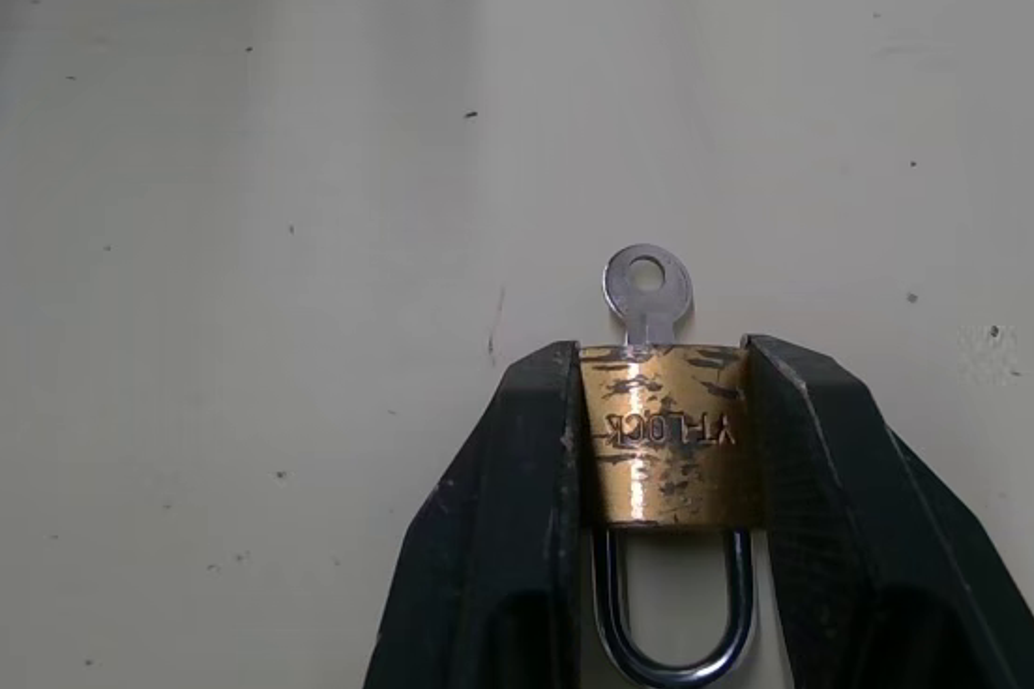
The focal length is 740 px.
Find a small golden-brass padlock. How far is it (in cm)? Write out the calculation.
Location: (675, 465)
Edge pixels: (669, 346), (674, 529)
Apparent span = √((674 − 669)² + (529 − 346)²) = 183 px
Real span ≈ 2.2 cm
Distance from the camera = focal length × real span ÷ apparent span = 740 × 2.2 ÷ 183 = 8.9 cm
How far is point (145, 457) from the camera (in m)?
0.098
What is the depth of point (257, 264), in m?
0.109
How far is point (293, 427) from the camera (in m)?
0.101
